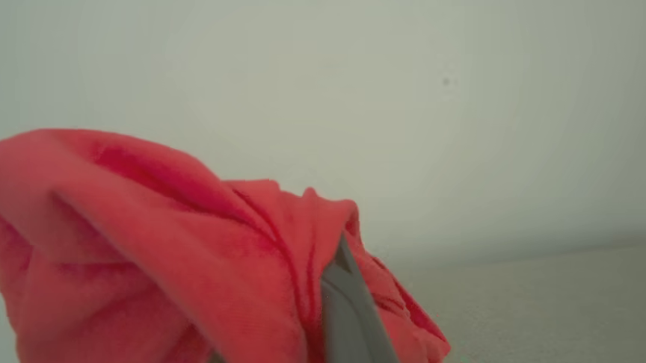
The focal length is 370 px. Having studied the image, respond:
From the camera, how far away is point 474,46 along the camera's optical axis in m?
0.40

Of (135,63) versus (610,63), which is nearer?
(135,63)

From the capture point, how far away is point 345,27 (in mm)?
367

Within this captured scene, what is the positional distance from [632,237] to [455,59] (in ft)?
1.69

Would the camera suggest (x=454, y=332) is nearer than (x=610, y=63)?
Yes

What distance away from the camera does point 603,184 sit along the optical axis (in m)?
0.54

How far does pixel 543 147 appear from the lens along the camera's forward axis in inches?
19.16

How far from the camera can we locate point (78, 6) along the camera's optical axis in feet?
1.03

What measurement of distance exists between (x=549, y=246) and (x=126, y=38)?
0.66 meters

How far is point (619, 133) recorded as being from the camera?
0.50 metres

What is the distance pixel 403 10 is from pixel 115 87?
291mm

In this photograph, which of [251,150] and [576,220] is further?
[576,220]

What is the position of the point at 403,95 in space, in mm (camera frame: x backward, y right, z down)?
(-416, 89, -97)

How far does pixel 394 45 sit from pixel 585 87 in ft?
0.84

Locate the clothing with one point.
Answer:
(138,269)

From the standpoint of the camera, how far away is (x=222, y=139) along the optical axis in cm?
40.2

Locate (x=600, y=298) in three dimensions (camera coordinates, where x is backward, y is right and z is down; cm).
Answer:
(-36.9, 29.1, 12.2)

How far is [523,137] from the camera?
473mm
